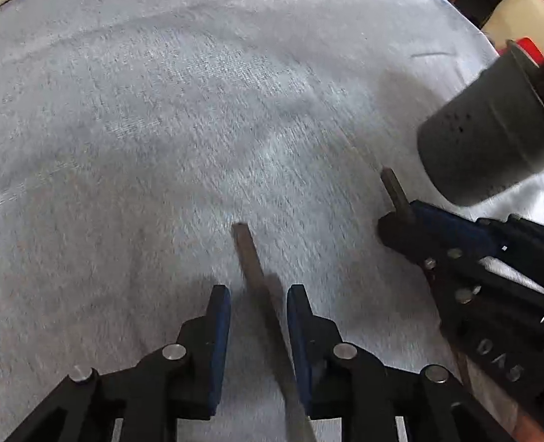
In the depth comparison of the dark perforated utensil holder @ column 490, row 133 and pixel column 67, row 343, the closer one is pixel column 67, row 343.
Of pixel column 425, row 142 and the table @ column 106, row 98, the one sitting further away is pixel column 425, row 142.
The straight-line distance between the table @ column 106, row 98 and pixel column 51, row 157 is 44 mm.
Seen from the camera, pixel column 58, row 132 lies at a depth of 124 mm.
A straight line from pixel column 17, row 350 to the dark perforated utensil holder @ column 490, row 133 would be 266 mm long.
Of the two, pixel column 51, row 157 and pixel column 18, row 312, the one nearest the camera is pixel column 18, row 312.
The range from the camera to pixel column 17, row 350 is 89 mm.
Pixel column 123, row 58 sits 148 mm from the camera.
